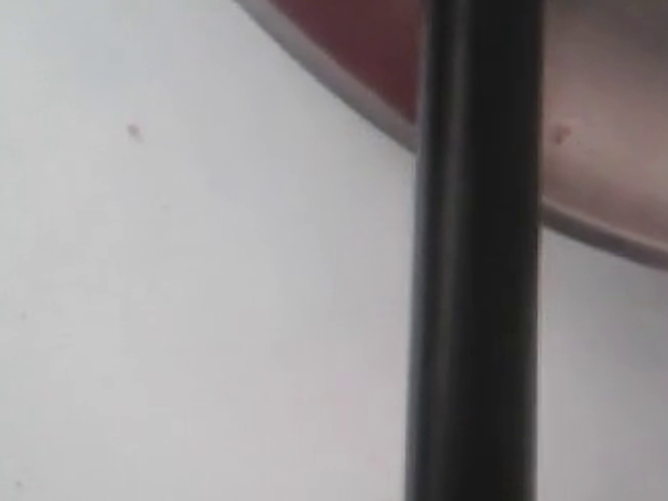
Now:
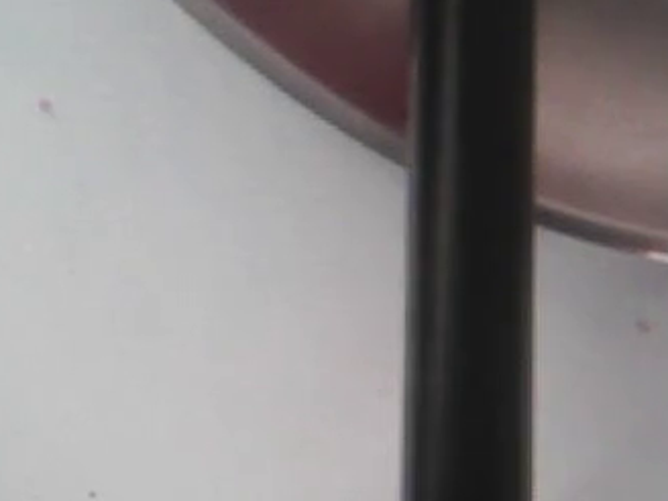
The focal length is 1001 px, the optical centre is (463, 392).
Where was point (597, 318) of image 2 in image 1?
[654, 344]
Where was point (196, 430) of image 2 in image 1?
[254, 444]
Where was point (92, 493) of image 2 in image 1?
out of view
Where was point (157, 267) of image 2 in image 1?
[223, 283]
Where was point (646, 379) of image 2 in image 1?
out of view
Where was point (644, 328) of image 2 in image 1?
out of view
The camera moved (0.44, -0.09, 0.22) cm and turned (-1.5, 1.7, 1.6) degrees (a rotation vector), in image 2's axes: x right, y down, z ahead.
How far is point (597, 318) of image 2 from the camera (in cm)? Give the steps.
Match in image 1: (654, 344)
Lens distortion: small
Without the rotation = (654, 344) rotated by (1.5, -1.7, -1.6) degrees = (622, 313)
Disparity in x = 622 - 597 = 25 px
Pixels from centre = 622 - 463 = 159 px
Depth = (focal length · move right - pixels from centre · move ahead) / disparity = (1001 · 0.44 - 159 · 0.22) / 25 = (440.44 - 34.98) / 25 = 405.46 / 25 = 16.2 cm
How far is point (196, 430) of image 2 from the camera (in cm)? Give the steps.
Match in image 1: (254, 444)
Lens distortion: small
Without the rotation = (254, 444) rotated by (1.5, -1.7, -1.6) degrees = (224, 424)
Disparity in x = 224 - 196 = 28 px
Pixels from centre = 224 - 463 = -239 px
Depth = (focal length · move right - pixels from centre · move ahead) / disparity = (1001 · 0.44 - (-239) · 0.22) / 28 = (440.44 - (-52.58)) / 28 = 493.02 / 28 = 17.6 cm
